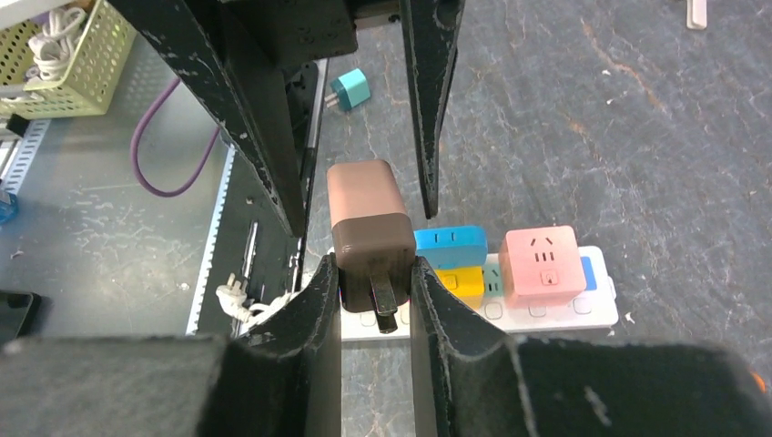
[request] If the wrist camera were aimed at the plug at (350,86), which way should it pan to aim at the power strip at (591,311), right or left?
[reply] right
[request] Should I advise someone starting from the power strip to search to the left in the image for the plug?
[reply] yes
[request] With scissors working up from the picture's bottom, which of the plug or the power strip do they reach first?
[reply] the power strip
